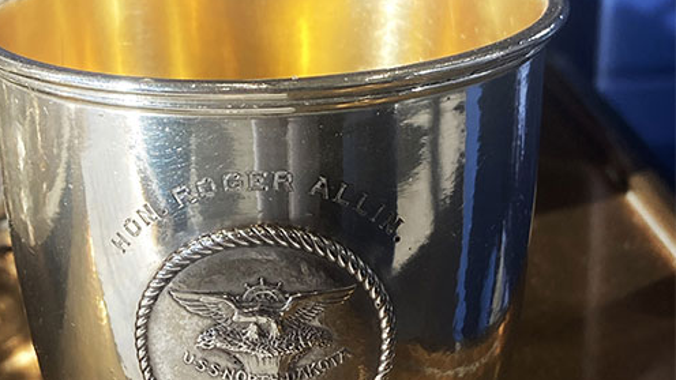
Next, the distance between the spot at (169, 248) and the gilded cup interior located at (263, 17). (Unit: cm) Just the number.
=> 8.5
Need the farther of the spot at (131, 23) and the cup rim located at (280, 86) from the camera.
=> spot at (131, 23)
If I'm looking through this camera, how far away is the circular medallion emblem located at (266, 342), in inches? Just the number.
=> 8.8
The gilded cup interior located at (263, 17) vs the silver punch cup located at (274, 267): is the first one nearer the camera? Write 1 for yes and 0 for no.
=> 0
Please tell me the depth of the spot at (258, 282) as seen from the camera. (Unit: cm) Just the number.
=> 22.3
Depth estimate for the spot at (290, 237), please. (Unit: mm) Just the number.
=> 222
